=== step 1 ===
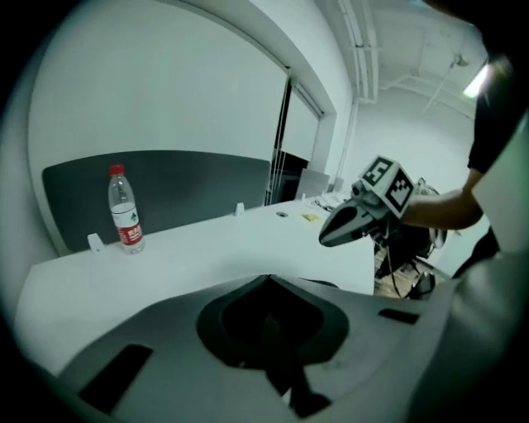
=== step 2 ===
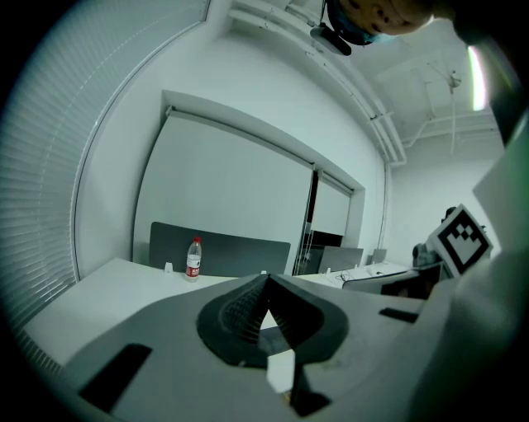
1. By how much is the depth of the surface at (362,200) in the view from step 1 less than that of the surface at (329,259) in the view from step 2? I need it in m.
0.787
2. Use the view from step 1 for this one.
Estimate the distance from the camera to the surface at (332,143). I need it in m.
1.335
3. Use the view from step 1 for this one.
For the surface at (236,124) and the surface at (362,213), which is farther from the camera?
surface at (236,124)
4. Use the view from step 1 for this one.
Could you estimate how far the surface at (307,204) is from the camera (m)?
0.923
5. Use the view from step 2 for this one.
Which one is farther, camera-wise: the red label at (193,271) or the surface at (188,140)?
surface at (188,140)
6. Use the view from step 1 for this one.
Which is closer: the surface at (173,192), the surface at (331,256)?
surface at (173,192)
